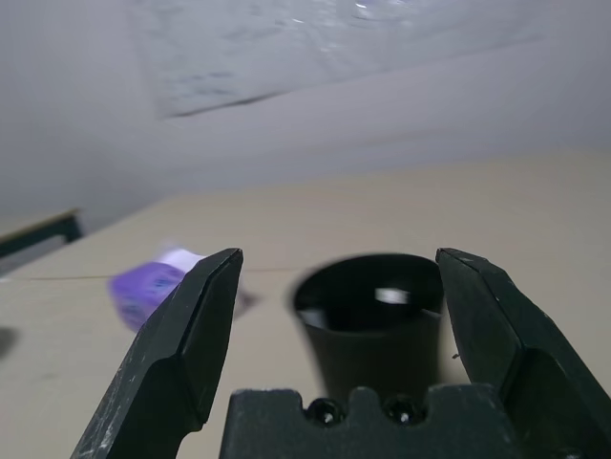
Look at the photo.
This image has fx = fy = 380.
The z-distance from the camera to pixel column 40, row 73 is 157.4 cm.
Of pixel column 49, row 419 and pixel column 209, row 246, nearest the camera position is pixel column 49, row 419.
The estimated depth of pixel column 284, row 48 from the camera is 126.4 cm.
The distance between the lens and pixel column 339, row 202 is 82.0 cm.
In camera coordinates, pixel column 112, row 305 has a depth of 50.9 cm.
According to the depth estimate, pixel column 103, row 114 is 157.1 cm from the camera.
